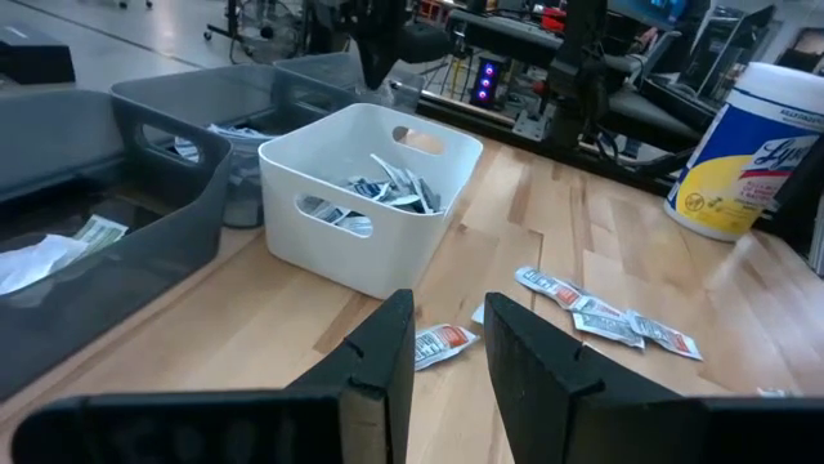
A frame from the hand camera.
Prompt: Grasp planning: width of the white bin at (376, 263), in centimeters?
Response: Around 13.8 centimeters across.

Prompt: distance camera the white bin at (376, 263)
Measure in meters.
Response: That's 0.280 meters.

